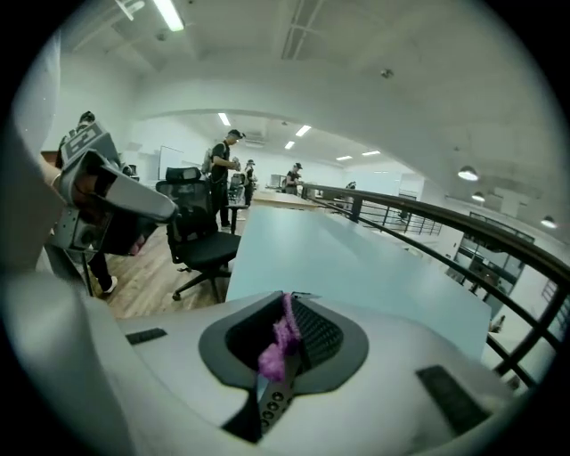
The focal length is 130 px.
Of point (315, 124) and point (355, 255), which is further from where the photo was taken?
point (315, 124)

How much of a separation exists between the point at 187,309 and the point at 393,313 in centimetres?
127.6

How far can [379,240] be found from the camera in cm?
68.0

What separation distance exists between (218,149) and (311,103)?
1.862m

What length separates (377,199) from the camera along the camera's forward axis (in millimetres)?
906

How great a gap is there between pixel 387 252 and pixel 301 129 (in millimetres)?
4768

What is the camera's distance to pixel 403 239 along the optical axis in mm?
679

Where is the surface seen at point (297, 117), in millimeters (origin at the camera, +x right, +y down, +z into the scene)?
(195, -1951, 2055)

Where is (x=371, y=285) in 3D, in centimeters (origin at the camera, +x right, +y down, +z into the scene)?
(23.3, 16.6, 31.3)

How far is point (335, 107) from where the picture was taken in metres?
2.035

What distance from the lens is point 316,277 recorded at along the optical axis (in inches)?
12.96

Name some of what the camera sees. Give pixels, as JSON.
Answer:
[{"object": "black railing", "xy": [428, 219]}]

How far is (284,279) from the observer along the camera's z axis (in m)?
0.306

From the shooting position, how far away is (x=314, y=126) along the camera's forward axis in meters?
2.221

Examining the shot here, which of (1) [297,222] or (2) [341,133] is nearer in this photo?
(1) [297,222]

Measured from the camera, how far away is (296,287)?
0.287 metres

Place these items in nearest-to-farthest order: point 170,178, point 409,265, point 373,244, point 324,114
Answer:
1. point 409,265
2. point 373,244
3. point 170,178
4. point 324,114

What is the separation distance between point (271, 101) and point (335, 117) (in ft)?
4.121
